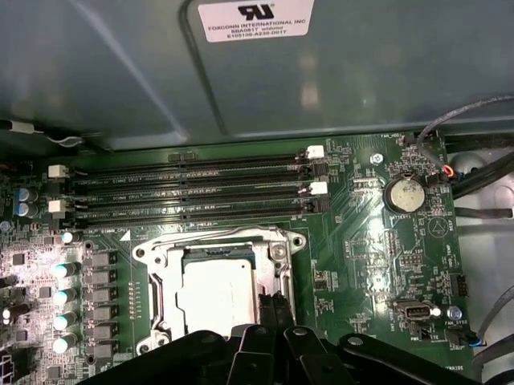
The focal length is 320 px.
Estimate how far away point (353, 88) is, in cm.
13.5
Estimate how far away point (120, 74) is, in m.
0.113
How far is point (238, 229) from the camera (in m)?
0.187
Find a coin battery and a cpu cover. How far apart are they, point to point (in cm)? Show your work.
Coin battery: at (406, 193), depth: about 18.5 cm
Cpu cover: at (165, 272), depth: about 18.4 cm
Offset across the image: about 14.8 cm
Depth offset = 18.5 - 18.4 = 0.1 cm
Distance = sqrt(offset across the image^2 + depth offset^2) = sqrt(14.8^2 + 0.1^2) = 14.8 cm
